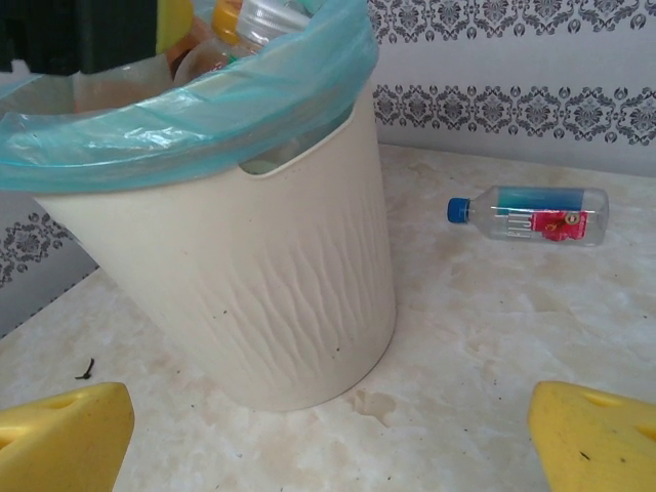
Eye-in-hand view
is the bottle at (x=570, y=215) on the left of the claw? nope
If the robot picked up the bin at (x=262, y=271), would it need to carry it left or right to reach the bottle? right
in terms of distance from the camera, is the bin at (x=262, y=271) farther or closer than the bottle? closer
